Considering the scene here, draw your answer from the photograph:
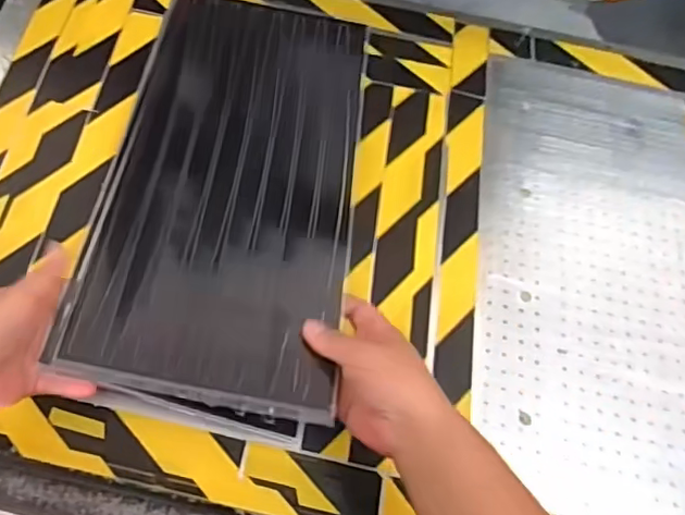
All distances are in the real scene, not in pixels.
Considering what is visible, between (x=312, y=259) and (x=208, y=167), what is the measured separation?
0.137 m

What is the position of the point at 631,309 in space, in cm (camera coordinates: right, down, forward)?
(26.5, 4.9, 64.9)

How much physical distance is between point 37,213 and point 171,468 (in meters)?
0.268

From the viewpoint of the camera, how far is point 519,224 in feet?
2.174

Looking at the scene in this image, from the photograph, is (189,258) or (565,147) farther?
(565,147)

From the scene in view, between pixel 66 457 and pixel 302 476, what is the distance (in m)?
0.191

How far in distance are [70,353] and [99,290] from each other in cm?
6.0

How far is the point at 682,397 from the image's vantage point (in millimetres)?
621

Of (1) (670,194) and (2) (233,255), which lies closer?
(2) (233,255)

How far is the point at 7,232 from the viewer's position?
530mm

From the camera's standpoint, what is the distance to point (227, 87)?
0.633 m

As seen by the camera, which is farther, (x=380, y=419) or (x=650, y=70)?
(x=650, y=70)

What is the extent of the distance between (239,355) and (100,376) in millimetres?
111

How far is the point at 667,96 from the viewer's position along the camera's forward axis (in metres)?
0.789

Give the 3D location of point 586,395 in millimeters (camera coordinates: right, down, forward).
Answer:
(208, 121, 596)

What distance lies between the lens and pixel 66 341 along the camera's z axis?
1.490 feet

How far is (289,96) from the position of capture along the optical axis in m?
0.649

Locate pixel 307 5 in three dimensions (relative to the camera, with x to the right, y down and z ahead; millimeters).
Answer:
(-45, -295, 727)

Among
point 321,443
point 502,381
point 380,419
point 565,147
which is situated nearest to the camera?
point 380,419

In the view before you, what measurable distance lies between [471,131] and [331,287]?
0.892ft

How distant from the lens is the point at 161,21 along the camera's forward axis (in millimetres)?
672

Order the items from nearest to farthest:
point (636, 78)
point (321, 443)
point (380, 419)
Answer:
point (380, 419)
point (321, 443)
point (636, 78)

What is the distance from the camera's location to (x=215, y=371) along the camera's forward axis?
0.483m
